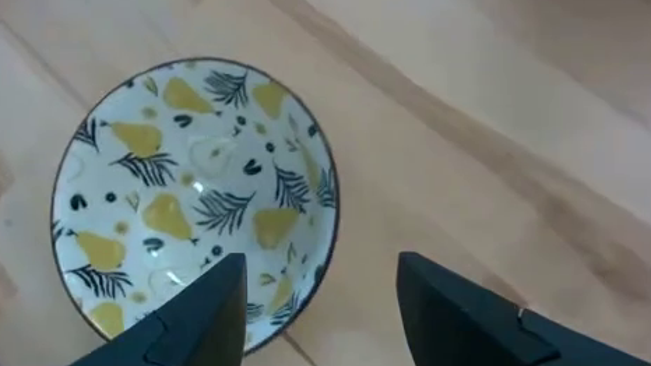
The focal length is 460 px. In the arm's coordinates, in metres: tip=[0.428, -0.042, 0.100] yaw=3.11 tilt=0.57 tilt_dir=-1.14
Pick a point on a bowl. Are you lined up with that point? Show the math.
Bowl: pixel (197, 180)
Going straight down, the gripper lands at: (375, 274)
Error right in the image ≈ -0.083 m
Error up in the image ≈ 0.045 m
Image right, in the arm's axes = (cos(yaw), sin(yaw)) = (cos(3.11), sin(3.11)) = (-1.000, 0.032)
Image up, in the arm's axes = (-sin(yaw), cos(yaw)) = (-0.032, -1.000)
Move = error right · image right + error up · image up = -0.083 · (-1.000, 0.032) + 0.045 · (-0.032, -1.000) = (0.082, -0.048) m
Target = tip + move = (0.428, -0.042) + (0.082, -0.048) = (0.510, -0.090) m
Distance to move = √(0.082² + (-0.048)²) = 0.095 m
Lined up (within 0.02 m)? 0.095 ≥ 0.02, so no
